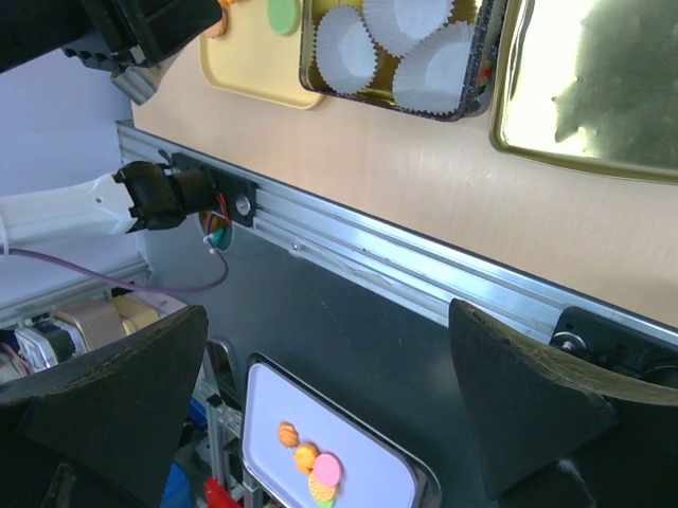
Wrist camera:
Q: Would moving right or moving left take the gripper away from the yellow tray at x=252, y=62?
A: right
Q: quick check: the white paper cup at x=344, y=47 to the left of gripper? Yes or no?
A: no
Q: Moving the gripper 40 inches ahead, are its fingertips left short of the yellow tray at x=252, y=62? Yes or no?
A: no
